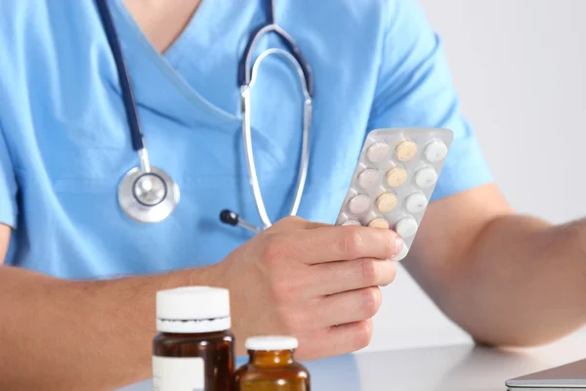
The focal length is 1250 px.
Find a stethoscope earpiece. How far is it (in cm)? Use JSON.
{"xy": [236, 221], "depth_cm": 106.1}
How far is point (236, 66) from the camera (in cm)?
109.4
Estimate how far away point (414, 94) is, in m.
1.17
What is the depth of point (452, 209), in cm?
116.0
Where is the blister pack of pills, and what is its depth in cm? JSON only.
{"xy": [396, 180], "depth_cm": 78.1}
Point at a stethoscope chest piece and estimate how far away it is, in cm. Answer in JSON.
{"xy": [147, 195], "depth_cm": 104.4}
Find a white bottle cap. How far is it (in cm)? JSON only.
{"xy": [192, 310], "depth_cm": 64.4}
